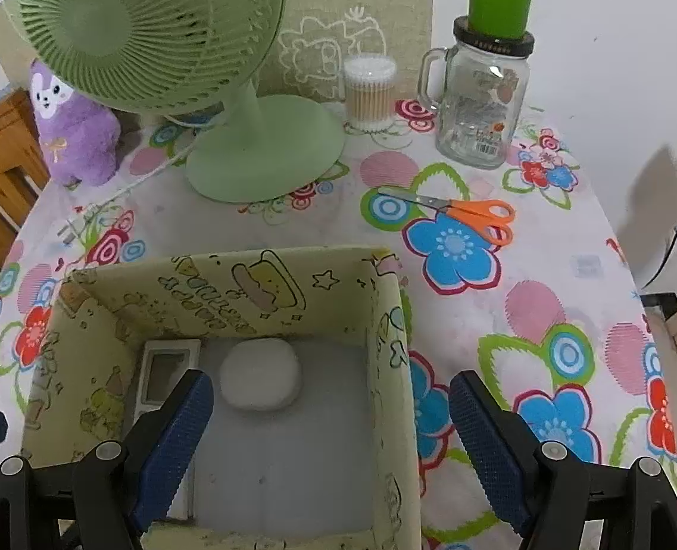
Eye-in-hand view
1. Report the depth value at the spot at (275, 406). A rough figure will do.
It's 8 inches away.
2. Report the depth value at the spot at (125, 125). A rough figure will do.
It's 17 inches away.
3. Report the depth value at the spot at (87, 255). A rough figure will do.
It's 13 inches away.
4. Report the depth value at the spot at (420, 393). A rough figure will do.
It's 9 inches away.
5. Report the depth value at the spot at (448, 365). A rough figure will do.
It's 9 inches away.
